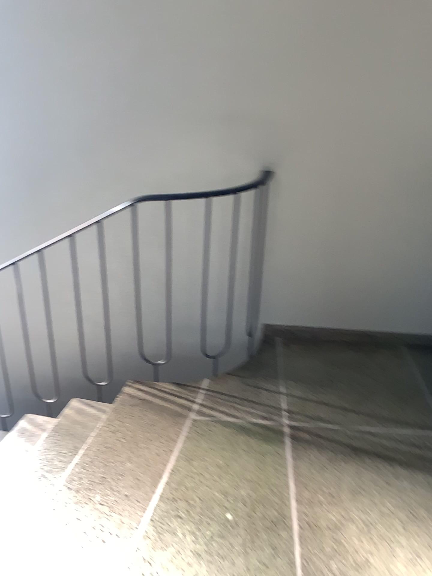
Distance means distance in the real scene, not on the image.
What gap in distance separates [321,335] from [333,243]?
0.54m

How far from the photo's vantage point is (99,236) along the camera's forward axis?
253cm

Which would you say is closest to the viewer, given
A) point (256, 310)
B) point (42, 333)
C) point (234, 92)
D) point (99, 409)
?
point (234, 92)

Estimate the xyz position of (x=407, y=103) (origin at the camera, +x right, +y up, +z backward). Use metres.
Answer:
(0.84, 0.81, -2.12)

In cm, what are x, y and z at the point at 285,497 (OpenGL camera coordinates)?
(25, -76, -172)

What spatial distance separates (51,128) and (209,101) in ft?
2.52

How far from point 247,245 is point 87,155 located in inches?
35.7

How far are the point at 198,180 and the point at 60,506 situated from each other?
153 centimetres

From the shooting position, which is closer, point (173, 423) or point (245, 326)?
point (173, 423)

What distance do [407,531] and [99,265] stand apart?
1.87 m

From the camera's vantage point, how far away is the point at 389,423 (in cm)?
208

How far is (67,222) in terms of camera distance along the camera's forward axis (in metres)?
2.51

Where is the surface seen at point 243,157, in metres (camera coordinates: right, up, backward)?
(0.12, 0.61, -2.29)

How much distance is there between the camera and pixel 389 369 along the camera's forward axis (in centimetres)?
245

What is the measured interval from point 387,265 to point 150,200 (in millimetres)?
1240

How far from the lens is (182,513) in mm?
1653

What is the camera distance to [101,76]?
2.17 m

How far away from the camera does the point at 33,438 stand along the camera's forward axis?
234 cm

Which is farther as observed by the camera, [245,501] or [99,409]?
[99,409]

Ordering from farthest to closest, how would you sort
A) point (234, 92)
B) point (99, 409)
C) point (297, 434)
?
point (99, 409)
point (234, 92)
point (297, 434)

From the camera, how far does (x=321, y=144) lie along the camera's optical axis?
2229mm

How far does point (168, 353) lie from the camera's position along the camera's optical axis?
9.19 feet
